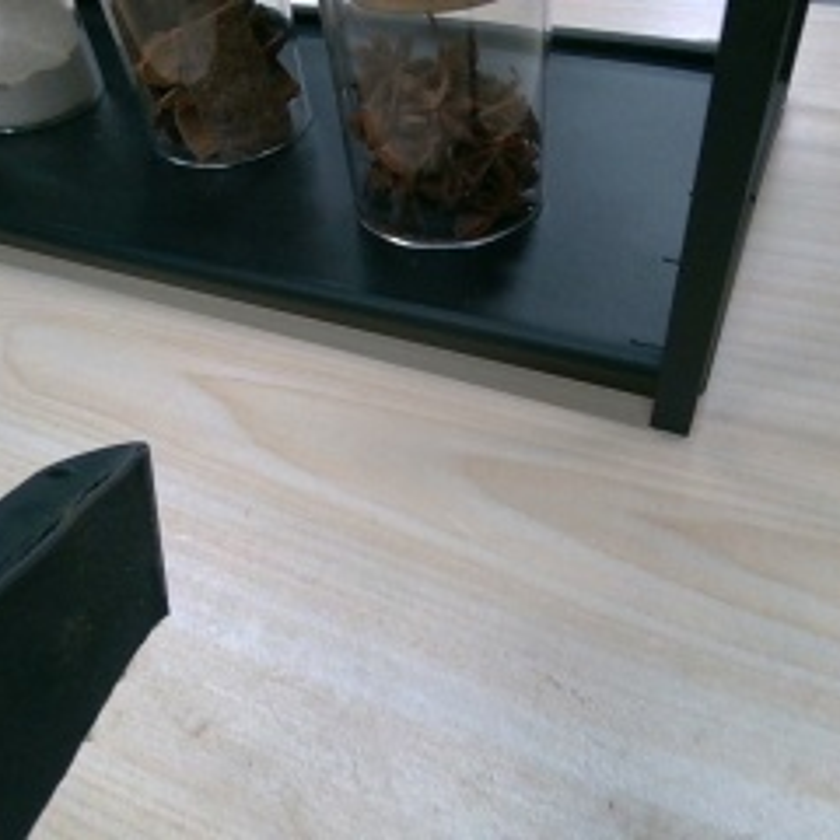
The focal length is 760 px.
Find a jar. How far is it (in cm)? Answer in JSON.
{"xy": [435, 61], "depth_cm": 20.0}
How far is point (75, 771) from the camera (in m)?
0.146
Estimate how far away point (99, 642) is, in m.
0.078
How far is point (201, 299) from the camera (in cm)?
24.6
